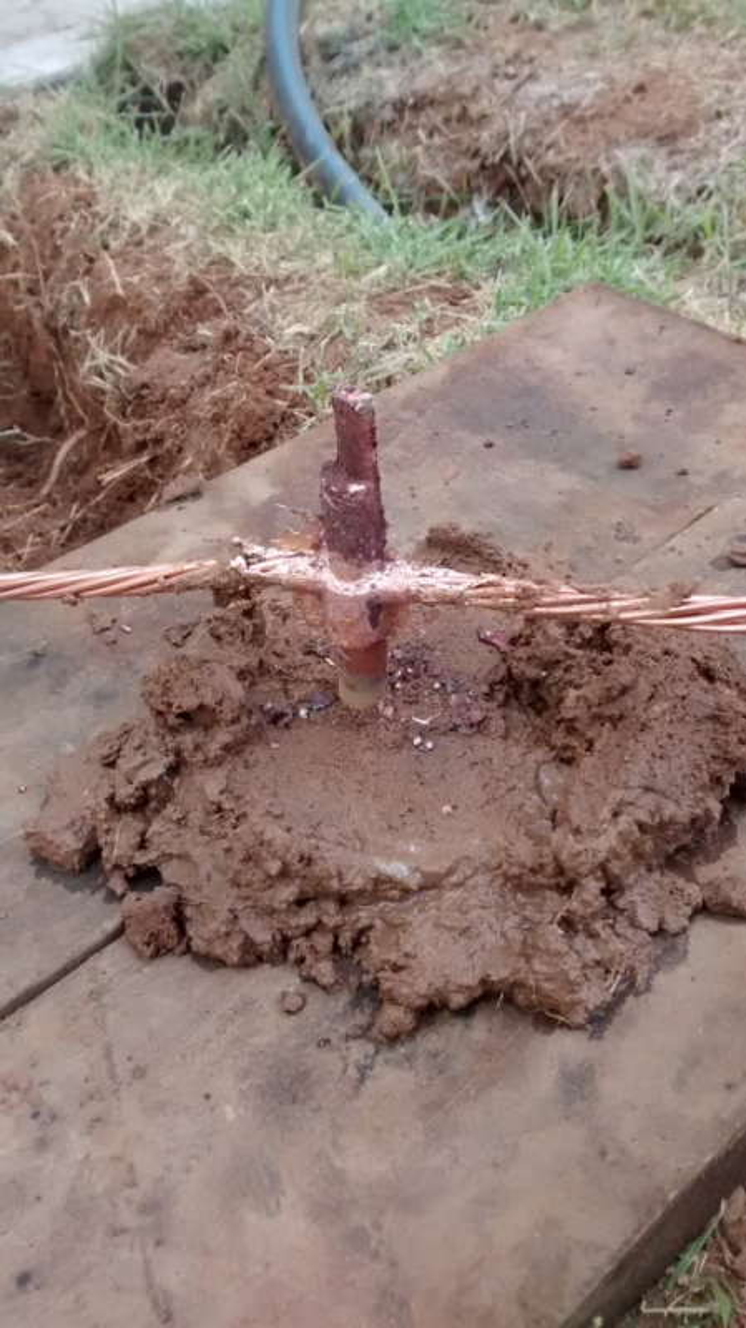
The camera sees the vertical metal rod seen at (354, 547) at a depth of 61.6cm.
